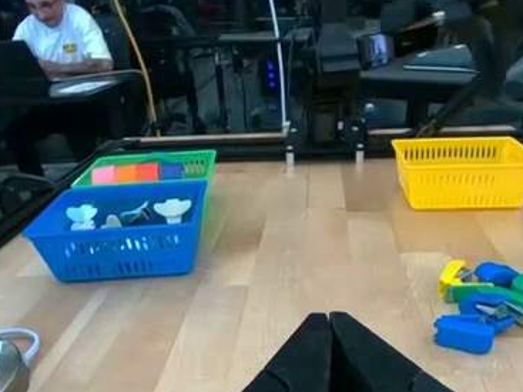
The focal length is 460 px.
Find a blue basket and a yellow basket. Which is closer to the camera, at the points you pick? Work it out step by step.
Blue basket: at (146, 250), depth: about 41.0 cm
Yellow basket: at (459, 171), depth: about 49.3 cm
Comparison: 41.0 < 49.3
Closer: blue basket
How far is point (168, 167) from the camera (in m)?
0.561
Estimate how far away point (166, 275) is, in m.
0.430
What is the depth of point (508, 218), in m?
0.499
